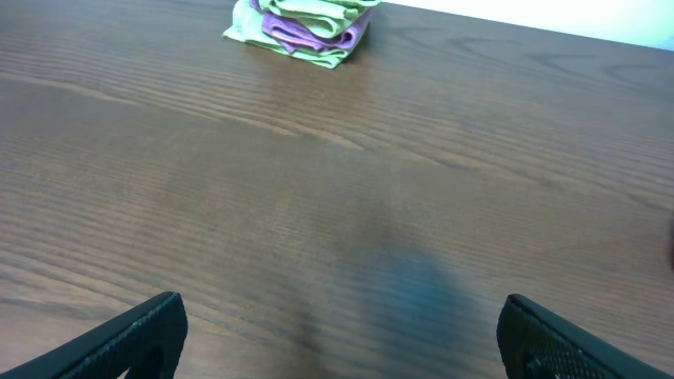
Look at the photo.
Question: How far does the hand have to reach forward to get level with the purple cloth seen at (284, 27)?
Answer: about 339mm

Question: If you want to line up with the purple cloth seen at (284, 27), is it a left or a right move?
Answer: left

